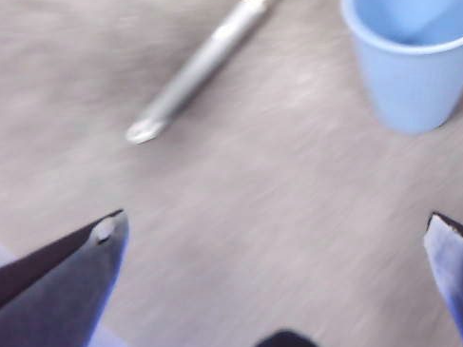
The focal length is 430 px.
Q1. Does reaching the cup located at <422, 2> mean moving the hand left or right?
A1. Right

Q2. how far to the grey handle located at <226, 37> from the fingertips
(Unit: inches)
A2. 10.8 in

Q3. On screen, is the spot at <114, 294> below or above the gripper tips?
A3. Below

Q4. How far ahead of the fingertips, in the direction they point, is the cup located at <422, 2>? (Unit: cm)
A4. 16.8 cm

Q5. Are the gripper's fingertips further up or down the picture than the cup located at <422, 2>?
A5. Down

